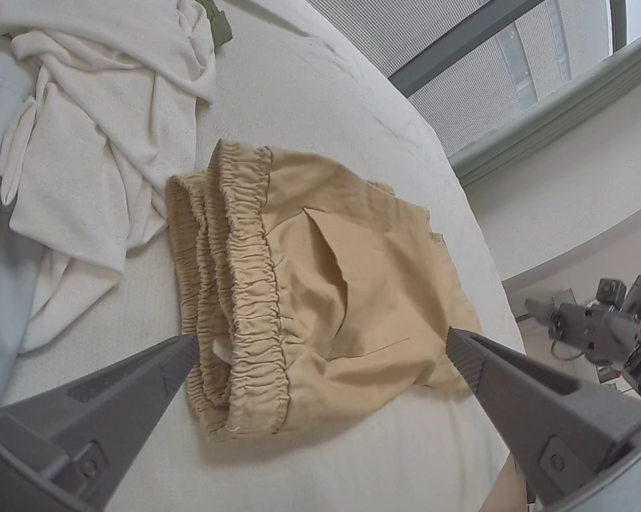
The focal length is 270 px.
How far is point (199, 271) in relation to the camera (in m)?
0.132

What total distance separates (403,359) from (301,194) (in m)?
0.161

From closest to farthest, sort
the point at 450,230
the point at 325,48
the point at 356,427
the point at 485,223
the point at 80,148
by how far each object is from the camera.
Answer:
the point at 80,148 → the point at 356,427 → the point at 325,48 → the point at 450,230 → the point at 485,223

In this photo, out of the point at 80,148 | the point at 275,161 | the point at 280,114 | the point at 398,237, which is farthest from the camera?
the point at 398,237

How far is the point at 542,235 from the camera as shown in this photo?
1505mm

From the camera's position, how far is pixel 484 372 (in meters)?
0.074

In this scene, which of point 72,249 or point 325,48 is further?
point 325,48

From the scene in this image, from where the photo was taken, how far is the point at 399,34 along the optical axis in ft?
3.332

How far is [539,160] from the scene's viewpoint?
58.86 inches

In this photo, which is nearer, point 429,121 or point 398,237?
point 398,237

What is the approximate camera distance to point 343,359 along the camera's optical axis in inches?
7.28

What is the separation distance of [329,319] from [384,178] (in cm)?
32.5

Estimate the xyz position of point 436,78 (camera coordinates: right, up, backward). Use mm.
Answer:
(625, 907, -1128)

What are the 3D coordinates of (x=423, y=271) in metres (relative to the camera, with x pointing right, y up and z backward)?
(0.129, -0.022, -0.327)

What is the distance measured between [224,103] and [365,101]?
45.4cm

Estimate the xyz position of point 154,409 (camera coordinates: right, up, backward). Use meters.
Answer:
(-0.048, -0.047, -0.067)

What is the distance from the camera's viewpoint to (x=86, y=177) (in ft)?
0.307

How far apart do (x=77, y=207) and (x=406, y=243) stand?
0.312 m

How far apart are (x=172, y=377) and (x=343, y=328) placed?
0.111 meters

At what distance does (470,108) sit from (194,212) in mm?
1746

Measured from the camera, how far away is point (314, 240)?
194 millimetres

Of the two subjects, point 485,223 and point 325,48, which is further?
point 485,223

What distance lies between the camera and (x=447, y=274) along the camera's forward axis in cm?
39.3
